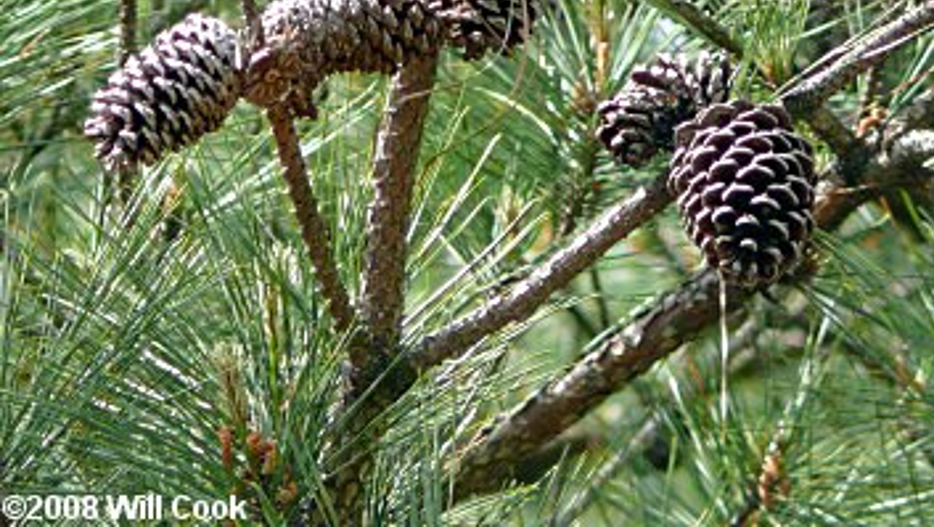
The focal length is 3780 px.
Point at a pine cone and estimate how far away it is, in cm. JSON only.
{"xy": [337, 38], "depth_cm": 137.6}
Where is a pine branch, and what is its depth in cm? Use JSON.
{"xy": [284, 123], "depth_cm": 135.5}
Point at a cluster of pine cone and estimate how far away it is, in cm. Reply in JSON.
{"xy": [345, 14], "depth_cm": 137.8}
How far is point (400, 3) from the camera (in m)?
1.40
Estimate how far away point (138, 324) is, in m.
1.38
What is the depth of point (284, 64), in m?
1.36
